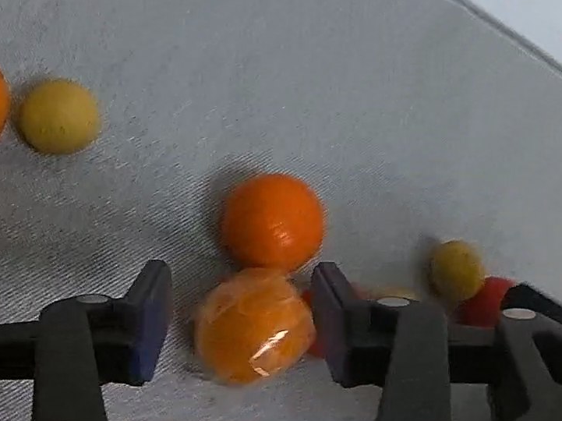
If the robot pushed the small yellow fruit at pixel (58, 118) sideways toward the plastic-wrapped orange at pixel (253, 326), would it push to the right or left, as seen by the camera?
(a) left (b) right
(b) right
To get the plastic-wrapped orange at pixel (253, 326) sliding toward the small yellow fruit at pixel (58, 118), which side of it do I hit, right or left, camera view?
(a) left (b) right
(b) right
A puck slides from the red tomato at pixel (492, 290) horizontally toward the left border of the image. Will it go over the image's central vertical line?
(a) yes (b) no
(a) yes
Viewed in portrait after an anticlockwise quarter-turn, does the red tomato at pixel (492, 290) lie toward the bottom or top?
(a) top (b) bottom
(a) top
